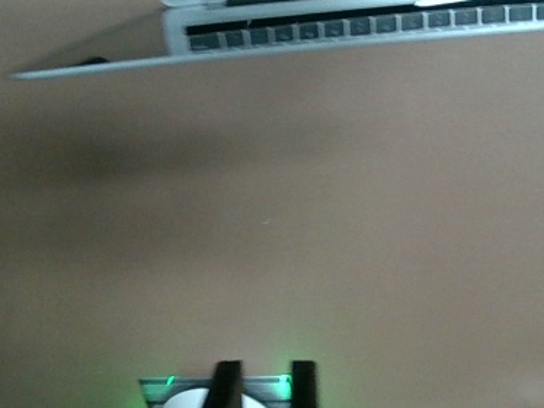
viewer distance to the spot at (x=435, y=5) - 38 cm
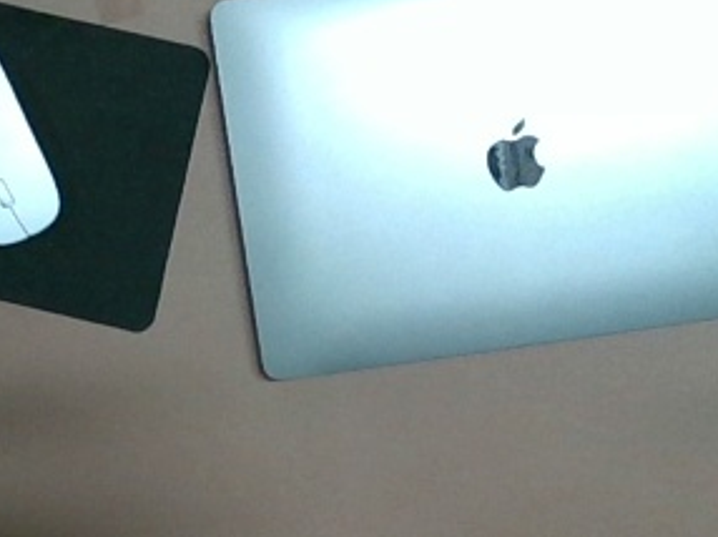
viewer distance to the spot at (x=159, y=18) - 53 cm
